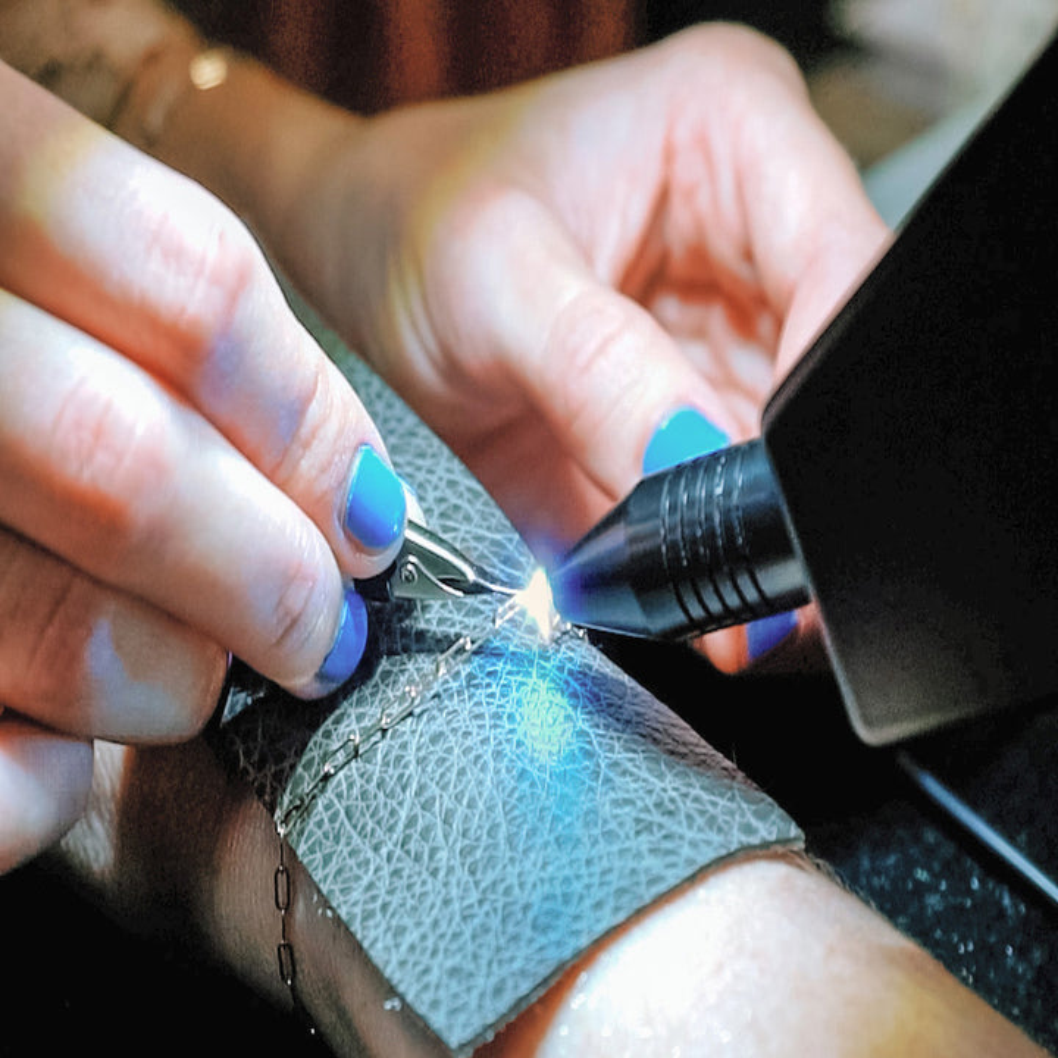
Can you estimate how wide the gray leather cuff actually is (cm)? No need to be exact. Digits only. 5
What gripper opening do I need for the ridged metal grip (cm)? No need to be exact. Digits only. 2
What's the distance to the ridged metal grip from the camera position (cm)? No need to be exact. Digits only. 20
